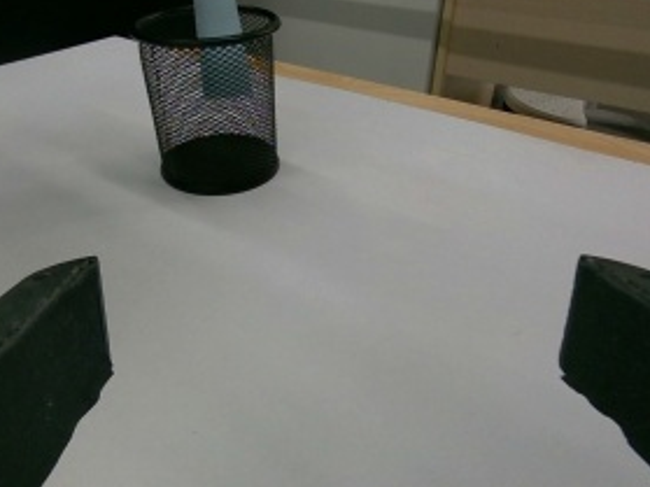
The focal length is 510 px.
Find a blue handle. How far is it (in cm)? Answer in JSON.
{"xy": [213, 12], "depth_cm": 31.4}
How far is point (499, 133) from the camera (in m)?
0.402
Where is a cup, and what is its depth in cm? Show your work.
Pixel: (210, 117)
Edges: (207, 38), (207, 194)
Apparent size = 194 − 38 = 156 px
Physical size ≈ 9.6 cm
Distance = focal length × physical size ÷ apparent size = 510 × 9.6 ÷ 156 = 31.4 cm
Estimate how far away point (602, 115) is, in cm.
187.2
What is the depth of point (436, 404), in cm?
19.7
